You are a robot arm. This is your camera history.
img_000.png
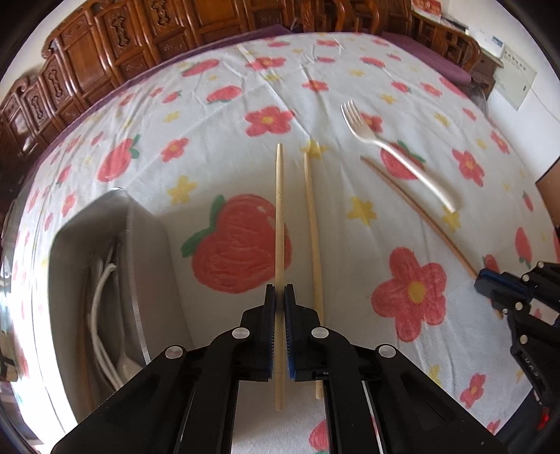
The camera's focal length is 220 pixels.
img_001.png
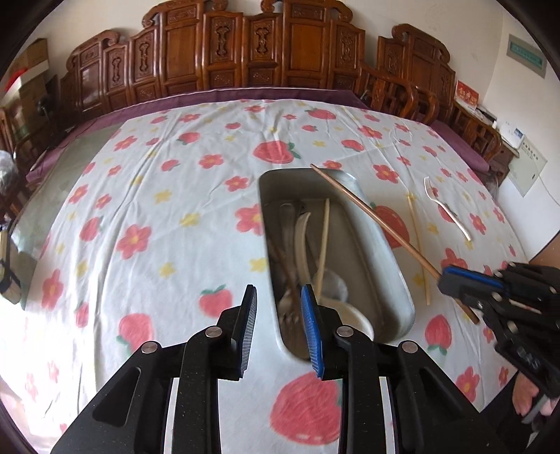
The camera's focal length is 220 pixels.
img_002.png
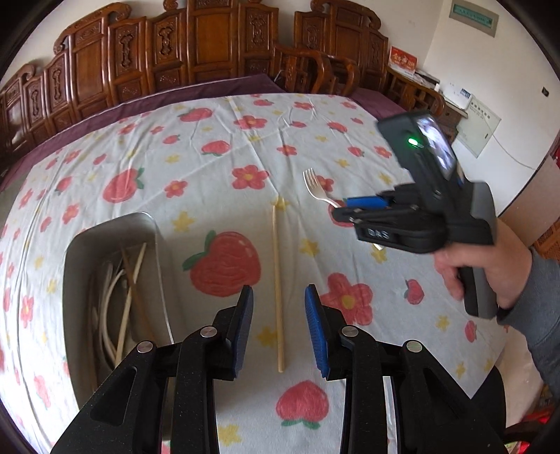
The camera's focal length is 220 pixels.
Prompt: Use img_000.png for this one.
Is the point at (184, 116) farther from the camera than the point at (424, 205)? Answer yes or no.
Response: yes

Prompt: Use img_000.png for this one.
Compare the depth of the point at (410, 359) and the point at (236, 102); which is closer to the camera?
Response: The point at (410, 359) is closest.

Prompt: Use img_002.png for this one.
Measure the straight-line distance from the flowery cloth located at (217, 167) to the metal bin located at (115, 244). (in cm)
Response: 18.5 centimeters

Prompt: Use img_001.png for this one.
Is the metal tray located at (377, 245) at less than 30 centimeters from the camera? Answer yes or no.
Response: yes

